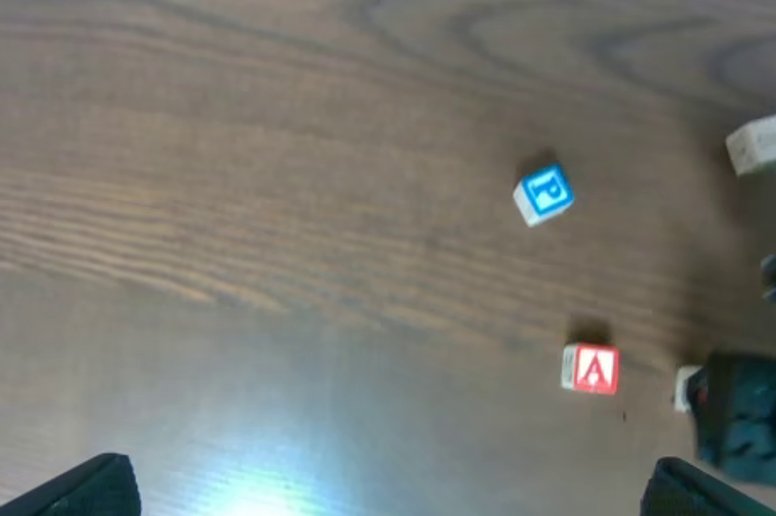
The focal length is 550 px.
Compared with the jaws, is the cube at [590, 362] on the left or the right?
right
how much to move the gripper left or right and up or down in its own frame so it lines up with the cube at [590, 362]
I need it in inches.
5.5 in to the right, 5.4 in down
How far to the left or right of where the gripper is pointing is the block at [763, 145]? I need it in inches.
10.6 in to the right
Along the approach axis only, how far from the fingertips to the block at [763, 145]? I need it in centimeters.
32.4 cm
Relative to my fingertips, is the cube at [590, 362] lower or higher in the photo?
higher
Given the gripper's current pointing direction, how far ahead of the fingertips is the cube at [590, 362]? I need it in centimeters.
24.5 cm
